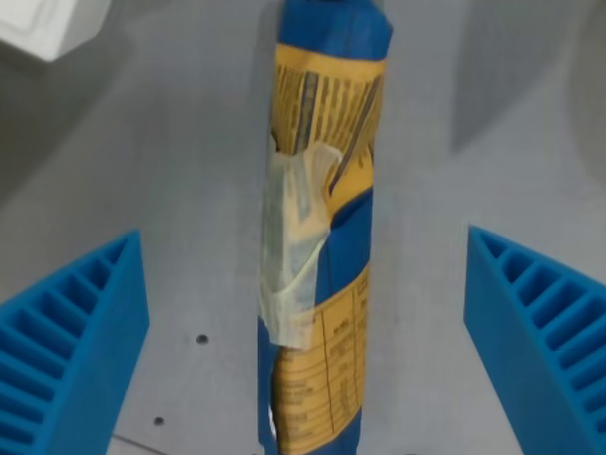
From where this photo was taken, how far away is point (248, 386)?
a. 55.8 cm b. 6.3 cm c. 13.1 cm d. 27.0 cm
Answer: d. 27.0 cm
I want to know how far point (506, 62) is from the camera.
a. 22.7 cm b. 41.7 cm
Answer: a. 22.7 cm
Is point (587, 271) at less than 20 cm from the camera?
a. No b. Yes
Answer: a. No
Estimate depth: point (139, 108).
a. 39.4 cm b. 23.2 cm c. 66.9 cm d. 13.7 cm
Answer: b. 23.2 cm
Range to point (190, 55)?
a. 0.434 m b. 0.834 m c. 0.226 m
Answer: c. 0.226 m
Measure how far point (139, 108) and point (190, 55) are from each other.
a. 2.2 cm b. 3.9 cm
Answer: a. 2.2 cm
